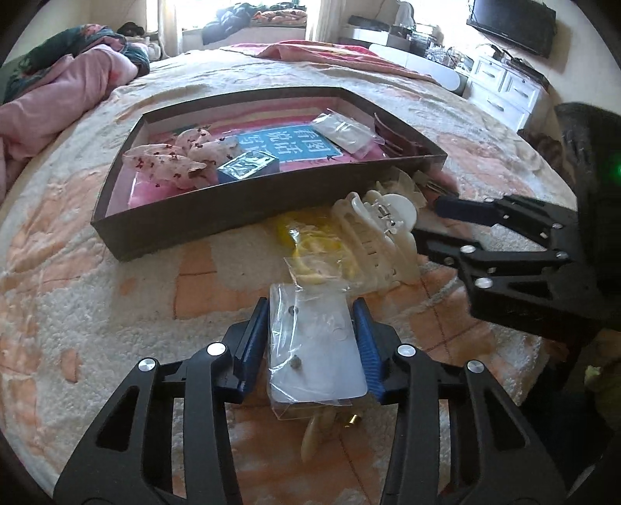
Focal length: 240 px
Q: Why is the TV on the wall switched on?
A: The TV's screen is dark, so it doesn't appear to be on.
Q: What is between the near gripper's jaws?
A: a small clear plastic packet
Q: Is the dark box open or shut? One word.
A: Open
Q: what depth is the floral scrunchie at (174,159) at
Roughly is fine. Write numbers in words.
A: six inches
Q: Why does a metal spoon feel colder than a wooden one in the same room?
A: Metal conducts heat away from your hand faster than wood does.
